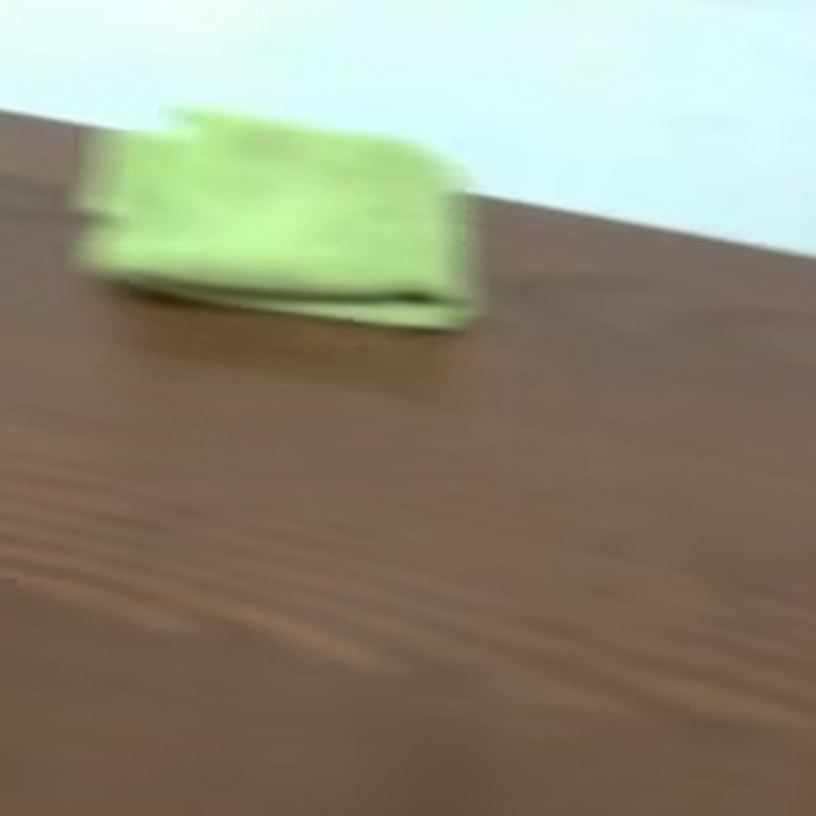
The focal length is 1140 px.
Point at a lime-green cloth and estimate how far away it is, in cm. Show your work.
Location: (260, 215)
Edges: (83, 188), (468, 243)
Apparent size = √((468 - 83)² + (243 - 188)²) = 389 px
True size ≈ 16.5 cm
Distance = focal length × true size / apparent size = 1140 × 16.5 / 389 = 48.4 cm
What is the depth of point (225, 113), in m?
0.499
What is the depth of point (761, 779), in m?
0.312
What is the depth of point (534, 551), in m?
0.375
